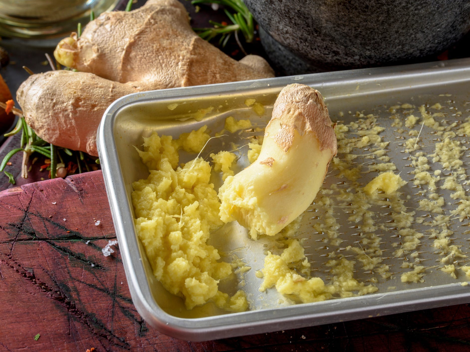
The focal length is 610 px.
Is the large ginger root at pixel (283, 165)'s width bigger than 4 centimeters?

no

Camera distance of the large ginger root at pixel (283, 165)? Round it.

24 centimeters

